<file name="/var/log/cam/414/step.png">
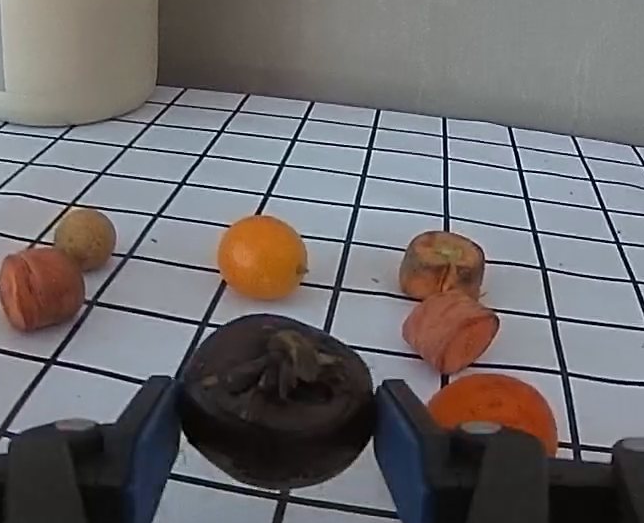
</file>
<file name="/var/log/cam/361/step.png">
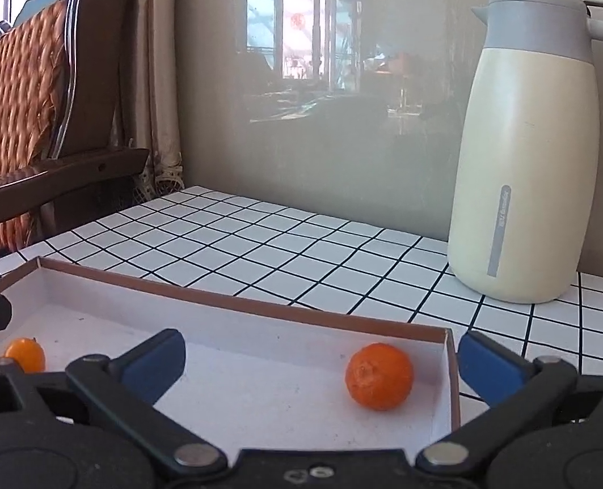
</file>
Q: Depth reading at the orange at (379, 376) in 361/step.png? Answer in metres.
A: ~0.221 metres
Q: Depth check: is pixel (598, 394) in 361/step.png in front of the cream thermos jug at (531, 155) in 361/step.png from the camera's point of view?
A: yes
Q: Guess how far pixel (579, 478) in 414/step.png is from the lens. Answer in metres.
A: ~0.089 metres
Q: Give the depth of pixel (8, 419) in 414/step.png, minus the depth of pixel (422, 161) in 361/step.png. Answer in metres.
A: -0.257 metres
